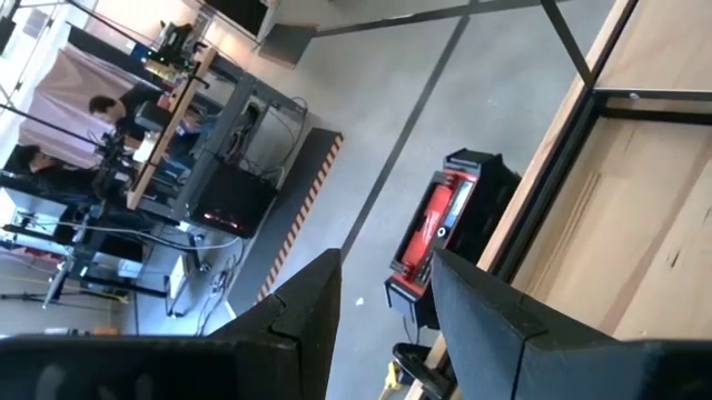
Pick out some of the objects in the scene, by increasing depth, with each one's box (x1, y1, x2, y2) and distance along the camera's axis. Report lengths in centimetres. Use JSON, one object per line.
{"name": "wooden workbench", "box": [478, 0, 712, 339], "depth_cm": 31.3}
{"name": "black tool box", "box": [385, 149, 520, 329], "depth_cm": 102.6}
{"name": "yellow cable connector", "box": [378, 361, 403, 400], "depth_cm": 143.6}
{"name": "wooden workbench", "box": [127, 47, 217, 210], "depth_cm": 265.2}

